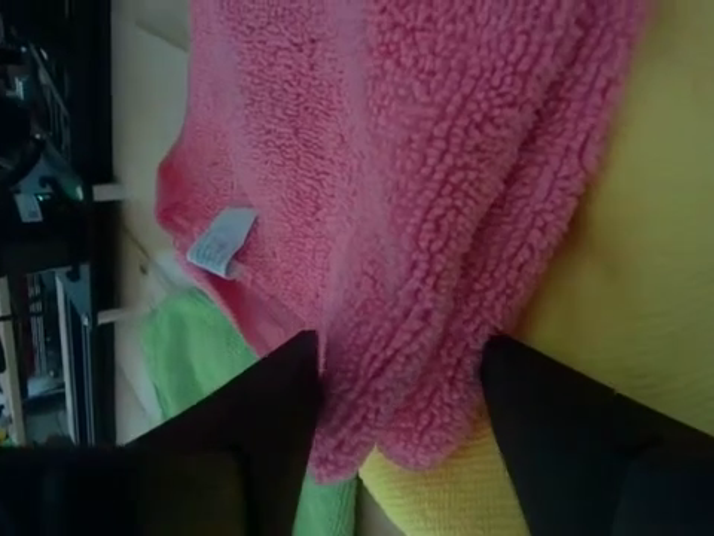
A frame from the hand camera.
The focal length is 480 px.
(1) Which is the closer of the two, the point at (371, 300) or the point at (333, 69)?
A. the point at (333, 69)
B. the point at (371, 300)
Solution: B.
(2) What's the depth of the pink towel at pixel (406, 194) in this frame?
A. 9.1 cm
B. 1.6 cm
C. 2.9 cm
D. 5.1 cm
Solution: A.
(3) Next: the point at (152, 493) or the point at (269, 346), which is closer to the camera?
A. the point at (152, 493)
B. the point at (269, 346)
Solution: A.
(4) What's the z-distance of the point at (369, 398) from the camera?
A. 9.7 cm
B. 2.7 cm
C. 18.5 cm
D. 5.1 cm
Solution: A.
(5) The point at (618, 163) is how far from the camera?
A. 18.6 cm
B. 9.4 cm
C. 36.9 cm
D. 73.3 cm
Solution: B.
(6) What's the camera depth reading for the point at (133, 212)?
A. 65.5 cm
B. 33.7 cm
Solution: B.
